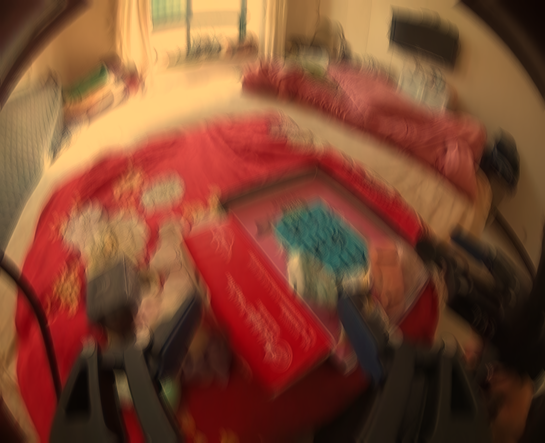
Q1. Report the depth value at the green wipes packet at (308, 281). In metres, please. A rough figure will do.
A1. 0.21 m.

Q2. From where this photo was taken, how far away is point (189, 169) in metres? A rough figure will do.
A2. 0.43 m.

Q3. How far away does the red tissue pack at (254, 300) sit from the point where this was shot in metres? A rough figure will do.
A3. 0.17 m.

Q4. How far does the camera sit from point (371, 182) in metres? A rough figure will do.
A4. 0.40 m.

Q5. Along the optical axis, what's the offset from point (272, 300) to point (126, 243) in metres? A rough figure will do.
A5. 0.13 m.

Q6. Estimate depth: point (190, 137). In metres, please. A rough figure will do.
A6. 0.53 m.

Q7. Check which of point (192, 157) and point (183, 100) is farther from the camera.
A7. Point (183, 100).

